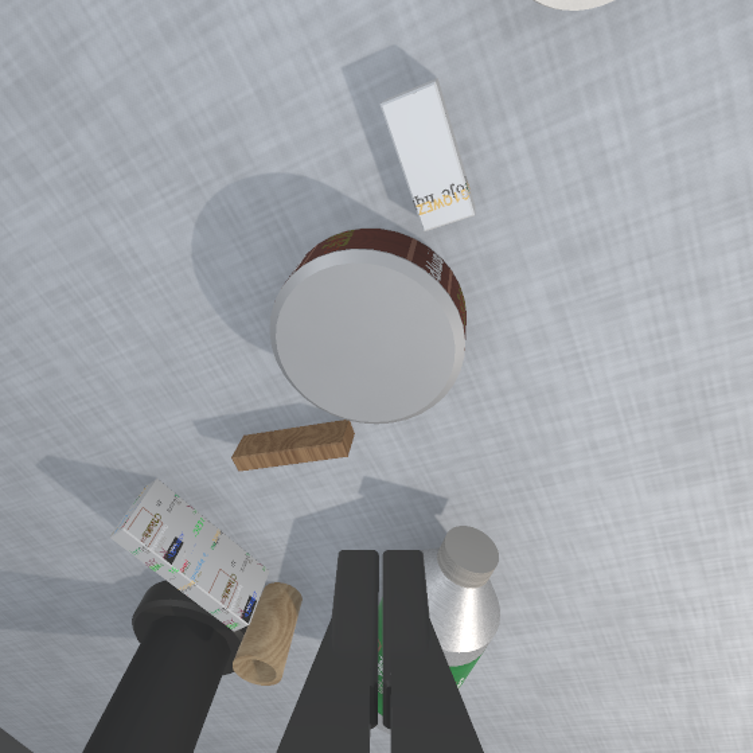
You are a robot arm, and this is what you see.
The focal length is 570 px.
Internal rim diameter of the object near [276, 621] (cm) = 2.5
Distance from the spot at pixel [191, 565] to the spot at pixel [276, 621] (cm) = 6.9
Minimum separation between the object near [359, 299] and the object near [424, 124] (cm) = 0.7
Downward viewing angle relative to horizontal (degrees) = 56
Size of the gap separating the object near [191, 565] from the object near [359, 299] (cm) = 14.2
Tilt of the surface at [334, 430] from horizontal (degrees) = 90
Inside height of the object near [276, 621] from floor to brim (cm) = 4.9
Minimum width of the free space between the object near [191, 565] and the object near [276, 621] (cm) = 0.8
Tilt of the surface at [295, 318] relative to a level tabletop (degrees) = 0
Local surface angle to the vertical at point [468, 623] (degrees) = 49
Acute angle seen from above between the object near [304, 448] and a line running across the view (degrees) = 17
